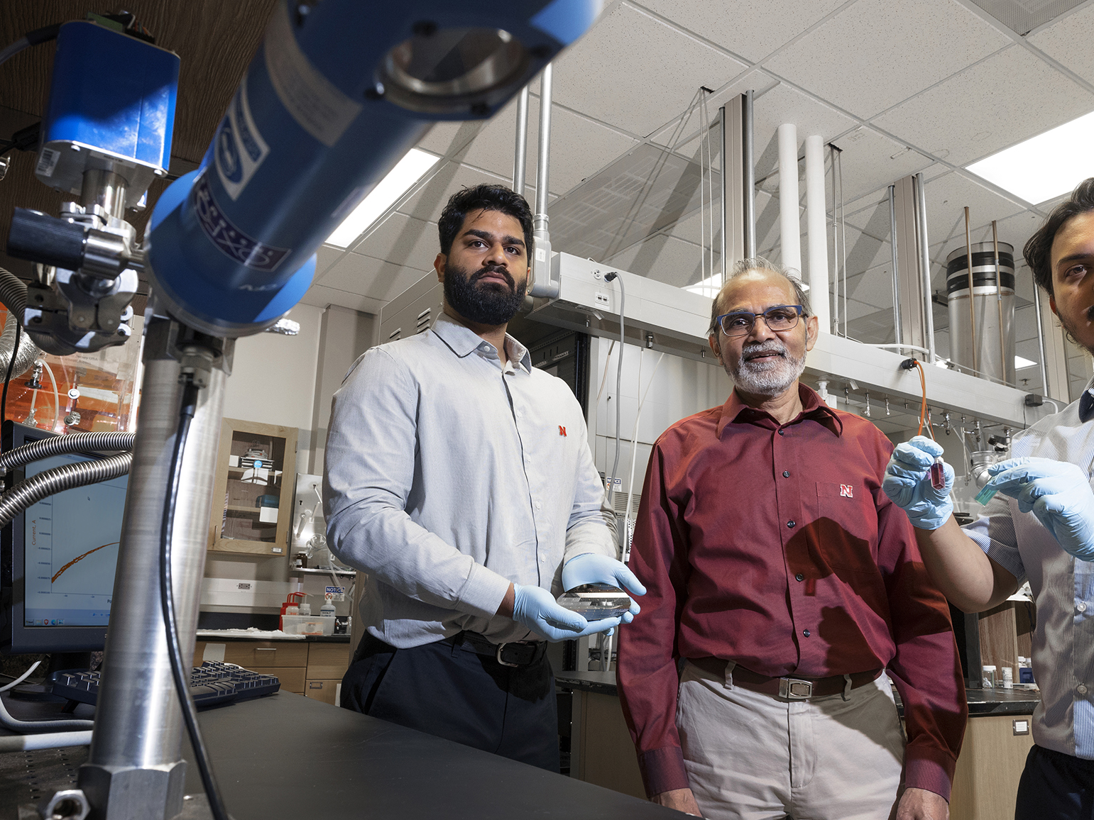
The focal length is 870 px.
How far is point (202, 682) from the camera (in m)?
0.96
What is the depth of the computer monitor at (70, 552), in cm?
129.5
